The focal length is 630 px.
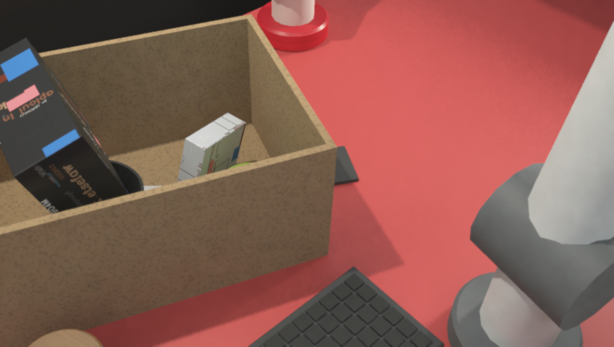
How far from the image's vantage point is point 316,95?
3.095 feet

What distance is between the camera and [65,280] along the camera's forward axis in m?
0.591

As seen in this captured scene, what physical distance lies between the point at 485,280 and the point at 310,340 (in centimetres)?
19.7

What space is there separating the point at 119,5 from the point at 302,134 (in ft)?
2.180

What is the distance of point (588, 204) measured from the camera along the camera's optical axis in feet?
1.535

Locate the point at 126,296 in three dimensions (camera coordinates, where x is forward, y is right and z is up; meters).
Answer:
(0.642, -0.184, -0.126)

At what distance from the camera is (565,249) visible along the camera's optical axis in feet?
1.624

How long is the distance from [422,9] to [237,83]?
17.96 inches

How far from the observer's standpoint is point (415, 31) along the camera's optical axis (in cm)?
107.7

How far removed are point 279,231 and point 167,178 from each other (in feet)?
0.700

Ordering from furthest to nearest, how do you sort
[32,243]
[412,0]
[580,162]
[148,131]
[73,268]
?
[412,0] → [148,131] → [73,268] → [32,243] → [580,162]

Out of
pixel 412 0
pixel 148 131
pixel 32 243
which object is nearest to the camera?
pixel 32 243

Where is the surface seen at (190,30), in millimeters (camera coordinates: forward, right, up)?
(753, -140, 172)

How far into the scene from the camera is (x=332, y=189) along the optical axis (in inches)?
25.71

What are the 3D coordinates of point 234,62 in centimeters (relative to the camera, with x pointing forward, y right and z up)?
(81.0, -9.3, 14.3)

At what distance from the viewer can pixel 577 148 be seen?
1.496ft

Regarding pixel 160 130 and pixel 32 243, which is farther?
pixel 160 130

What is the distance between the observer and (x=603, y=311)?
2.259 feet

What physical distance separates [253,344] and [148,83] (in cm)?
35.0

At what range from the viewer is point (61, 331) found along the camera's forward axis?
0.546 meters

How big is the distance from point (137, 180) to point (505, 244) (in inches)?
14.80
